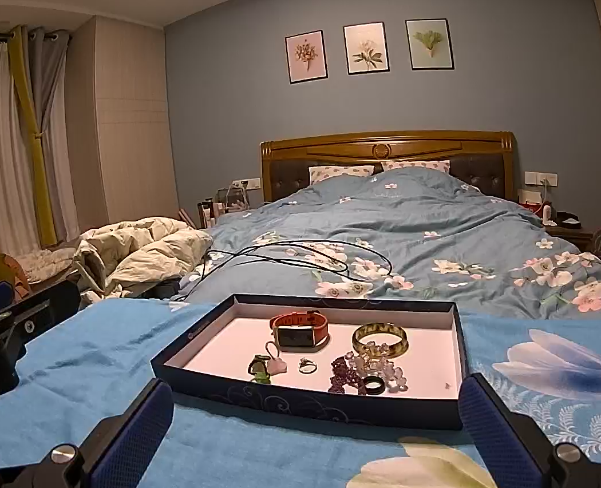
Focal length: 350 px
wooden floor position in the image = wooden floor not visible
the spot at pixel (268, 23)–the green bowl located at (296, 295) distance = green bowl not found
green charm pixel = (259, 368)
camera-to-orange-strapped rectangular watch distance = 38 centimetres
